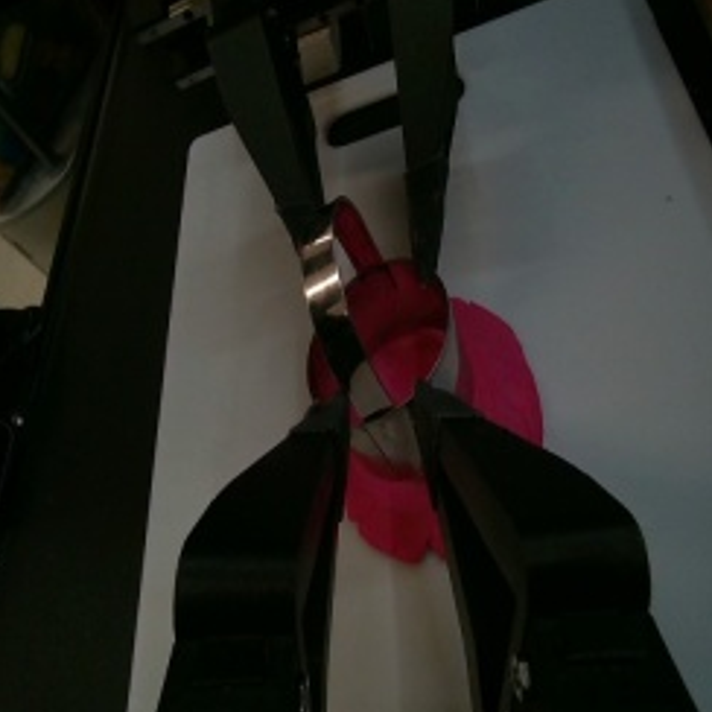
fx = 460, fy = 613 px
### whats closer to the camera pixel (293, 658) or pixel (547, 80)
pixel (293, 658)

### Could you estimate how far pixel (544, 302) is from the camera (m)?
0.190

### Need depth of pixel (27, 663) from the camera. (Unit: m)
0.202

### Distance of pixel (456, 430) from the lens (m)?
0.108

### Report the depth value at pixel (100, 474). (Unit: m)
0.230

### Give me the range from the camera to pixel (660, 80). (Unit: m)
0.214

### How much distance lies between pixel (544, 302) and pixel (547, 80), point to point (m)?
0.103

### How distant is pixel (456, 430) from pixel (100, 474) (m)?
0.198

